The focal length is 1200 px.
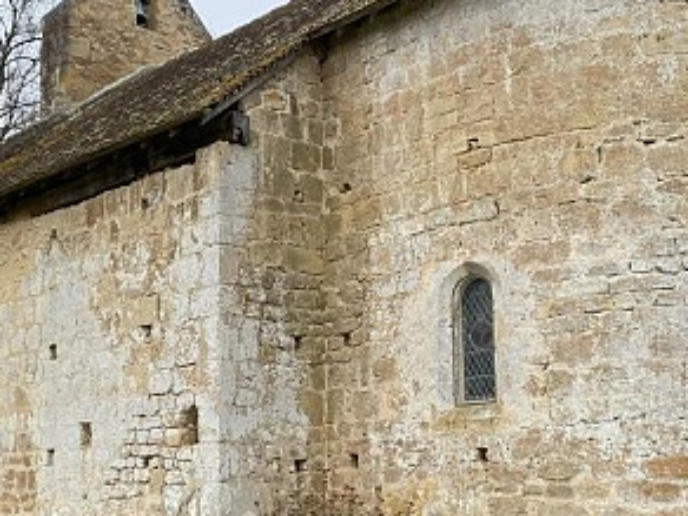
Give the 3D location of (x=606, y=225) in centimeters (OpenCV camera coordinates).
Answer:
(206, -25, 954)

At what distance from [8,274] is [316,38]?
4852mm

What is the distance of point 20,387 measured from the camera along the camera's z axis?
44.2ft

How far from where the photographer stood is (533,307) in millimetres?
9751

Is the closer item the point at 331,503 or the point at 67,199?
the point at 331,503

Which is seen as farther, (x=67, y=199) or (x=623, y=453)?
(x=67, y=199)

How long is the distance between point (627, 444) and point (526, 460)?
85 centimetres

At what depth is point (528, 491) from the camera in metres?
9.49

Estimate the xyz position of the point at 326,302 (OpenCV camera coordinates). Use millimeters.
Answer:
(-170, 430, 11477)

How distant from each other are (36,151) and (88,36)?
4433 mm

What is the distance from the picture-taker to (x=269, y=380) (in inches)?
432

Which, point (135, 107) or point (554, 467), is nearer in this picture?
point (554, 467)

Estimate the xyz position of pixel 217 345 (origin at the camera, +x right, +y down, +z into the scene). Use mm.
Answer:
(-1131, 782, 10732)

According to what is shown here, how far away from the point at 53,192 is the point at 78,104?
582 centimetres

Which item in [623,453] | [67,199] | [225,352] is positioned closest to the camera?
[623,453]

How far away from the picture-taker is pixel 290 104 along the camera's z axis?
460 inches

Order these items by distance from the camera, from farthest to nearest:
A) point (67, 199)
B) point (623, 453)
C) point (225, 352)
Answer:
point (67, 199) > point (225, 352) > point (623, 453)

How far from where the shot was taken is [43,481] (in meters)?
12.8

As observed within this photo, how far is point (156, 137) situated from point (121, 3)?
29.8 feet

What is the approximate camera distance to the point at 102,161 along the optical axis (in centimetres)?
1270

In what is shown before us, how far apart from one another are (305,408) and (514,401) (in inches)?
89.2

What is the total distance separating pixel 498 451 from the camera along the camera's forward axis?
9.74 metres

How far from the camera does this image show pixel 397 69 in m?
11.3
